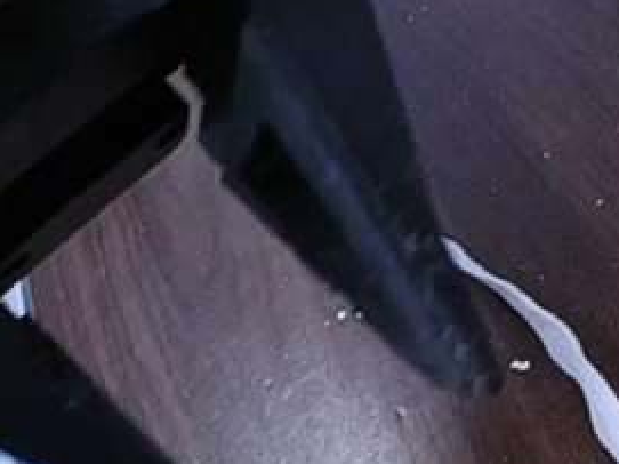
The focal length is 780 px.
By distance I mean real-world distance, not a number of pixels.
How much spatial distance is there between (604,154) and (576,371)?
2.39 inches

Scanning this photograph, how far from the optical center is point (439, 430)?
0.625ft

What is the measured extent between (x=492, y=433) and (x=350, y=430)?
0.041 metres

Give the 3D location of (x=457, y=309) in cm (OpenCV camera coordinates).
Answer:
(2.3, 1.2, 11.8)

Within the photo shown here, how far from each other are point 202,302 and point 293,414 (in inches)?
2.27

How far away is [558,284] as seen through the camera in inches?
7.48

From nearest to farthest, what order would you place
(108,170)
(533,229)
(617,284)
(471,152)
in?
1. (108,170)
2. (617,284)
3. (533,229)
4. (471,152)

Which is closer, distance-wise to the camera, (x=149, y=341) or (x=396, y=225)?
(x=396, y=225)

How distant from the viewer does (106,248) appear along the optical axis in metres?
0.299

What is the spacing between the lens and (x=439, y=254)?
116mm

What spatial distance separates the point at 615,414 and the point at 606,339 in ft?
0.073

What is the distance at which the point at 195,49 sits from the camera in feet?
0.395

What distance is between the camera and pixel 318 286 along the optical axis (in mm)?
233

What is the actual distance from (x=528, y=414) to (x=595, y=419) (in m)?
0.017

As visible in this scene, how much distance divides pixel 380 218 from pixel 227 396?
0.137m

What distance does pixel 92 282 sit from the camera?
11.61 inches

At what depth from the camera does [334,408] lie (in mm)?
211

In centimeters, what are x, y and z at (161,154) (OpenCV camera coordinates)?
(-2.9, -1.5, 14.8)

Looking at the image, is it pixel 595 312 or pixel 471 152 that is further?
pixel 471 152

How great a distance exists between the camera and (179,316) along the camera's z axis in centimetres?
26.0

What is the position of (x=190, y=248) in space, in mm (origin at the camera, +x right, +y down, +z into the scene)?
(-42, 6, 272)

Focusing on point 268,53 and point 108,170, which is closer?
point 268,53

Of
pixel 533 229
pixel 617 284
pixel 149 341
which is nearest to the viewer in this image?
pixel 617 284
